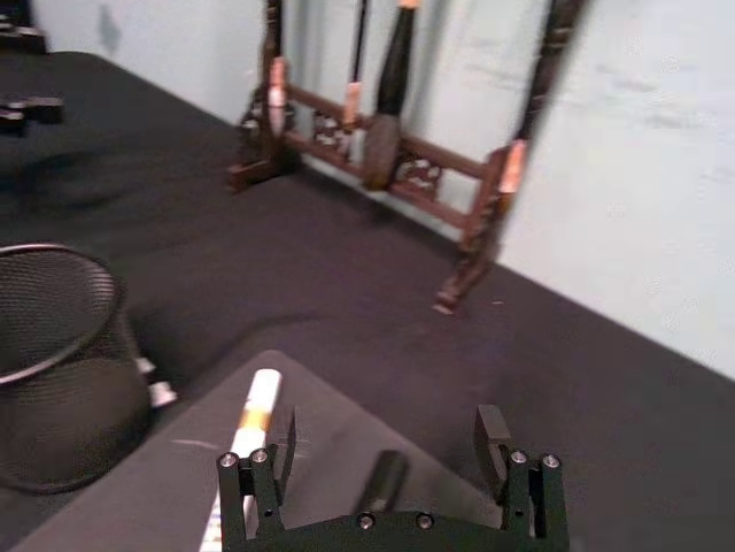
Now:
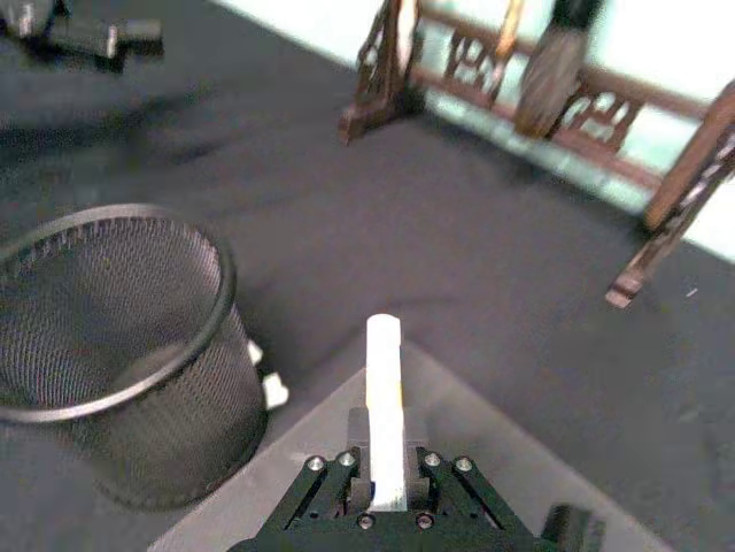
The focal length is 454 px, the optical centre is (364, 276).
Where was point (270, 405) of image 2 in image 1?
[158, 403]
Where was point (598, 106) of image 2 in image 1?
[419, 165]
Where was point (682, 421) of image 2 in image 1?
[478, 391]
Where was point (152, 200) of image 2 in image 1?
[53, 241]
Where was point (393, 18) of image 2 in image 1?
[265, 97]
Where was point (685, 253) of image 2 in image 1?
[495, 274]
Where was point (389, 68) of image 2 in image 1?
[265, 135]
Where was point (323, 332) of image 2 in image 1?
[206, 346]
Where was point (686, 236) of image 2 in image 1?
[497, 260]
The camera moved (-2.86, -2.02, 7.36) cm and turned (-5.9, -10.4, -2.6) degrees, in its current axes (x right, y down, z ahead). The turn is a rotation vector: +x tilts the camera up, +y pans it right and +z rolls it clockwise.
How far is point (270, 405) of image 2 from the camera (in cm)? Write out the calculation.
Same point in image 1: (158, 403)
Lens distortion: small
Without the rotation = (158, 403) rotated by (5.9, 10.4, 2.6) degrees = (250, 341)
Parallax in y = 341 − 405 = -64 px
Pixels from centre = 341 − 276 = 65 px
Depth = (focal length × move down − pixels from centre × move ahead) / parallax = (454 × (-2.02) − 65 × 7.36) / (-64) = (-917.08 − 478.4) / (-64) = -1395.48 / (-64) = 21.8 cm
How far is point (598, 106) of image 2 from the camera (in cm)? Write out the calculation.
Same point in image 1: (419, 165)
Lens distortion: small
Without the rotation = (419, 165) rotated by (5.9, 10.4, 2.6) degrees = (515, 113)
Parallax in x = 515 − 598 = -83 px
Pixels from centre = 515 − 364 = 151 px
Depth = (focal length × move right − pixels from centre × move ahead) / parallax = (454 × (-2.86) − 151 × 7.36) / (-83) = (-1298.44 − 1111.36) / (-83) = -2409.8 / (-83) = 29.0 cm
